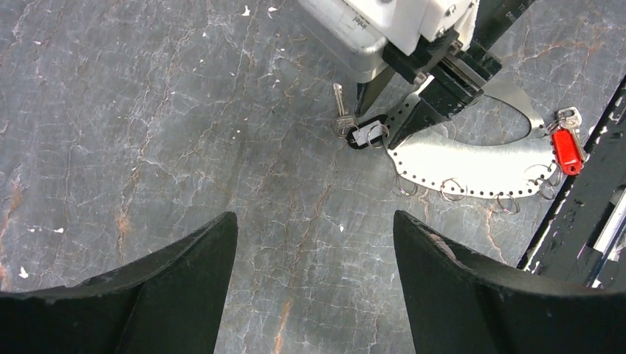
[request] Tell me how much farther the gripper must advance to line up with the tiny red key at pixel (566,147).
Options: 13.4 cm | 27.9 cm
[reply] 13.4 cm
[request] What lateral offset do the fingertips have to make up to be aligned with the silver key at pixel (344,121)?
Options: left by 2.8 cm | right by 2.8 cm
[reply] right by 2.8 cm
